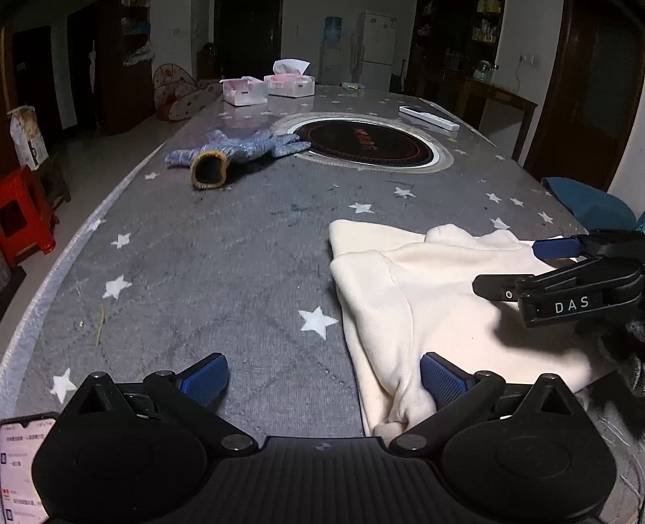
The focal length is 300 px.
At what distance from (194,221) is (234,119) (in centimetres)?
38.0

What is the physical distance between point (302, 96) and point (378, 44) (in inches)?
157.88

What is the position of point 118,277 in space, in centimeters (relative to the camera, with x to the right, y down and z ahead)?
(-16.6, -0.5, 20.1)

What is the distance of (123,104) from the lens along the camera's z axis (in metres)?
2.477

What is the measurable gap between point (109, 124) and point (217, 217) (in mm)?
3844

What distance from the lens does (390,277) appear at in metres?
0.188

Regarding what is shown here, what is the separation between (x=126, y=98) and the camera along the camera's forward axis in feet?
8.158

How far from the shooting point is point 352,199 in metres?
0.300

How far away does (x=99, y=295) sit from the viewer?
0.611 feet

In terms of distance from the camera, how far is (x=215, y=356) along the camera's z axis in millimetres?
132

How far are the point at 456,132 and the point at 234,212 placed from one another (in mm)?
592

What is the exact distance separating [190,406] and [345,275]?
124mm

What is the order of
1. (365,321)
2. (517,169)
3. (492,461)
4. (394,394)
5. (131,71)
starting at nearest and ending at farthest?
(492,461), (394,394), (365,321), (517,169), (131,71)

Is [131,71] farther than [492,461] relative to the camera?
Yes

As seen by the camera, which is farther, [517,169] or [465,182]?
[517,169]

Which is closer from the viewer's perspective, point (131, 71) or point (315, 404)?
point (315, 404)

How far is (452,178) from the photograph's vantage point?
0.377 meters

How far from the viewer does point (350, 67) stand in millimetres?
3742

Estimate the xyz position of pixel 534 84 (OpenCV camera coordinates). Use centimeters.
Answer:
(175.1, -166.0, 159.7)

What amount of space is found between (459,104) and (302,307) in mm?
2262

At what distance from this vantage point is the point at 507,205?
0.344m

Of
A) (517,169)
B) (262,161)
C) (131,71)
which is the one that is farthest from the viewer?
(131,71)

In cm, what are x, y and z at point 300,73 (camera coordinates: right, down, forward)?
(-6.2, -55.8, 64.9)
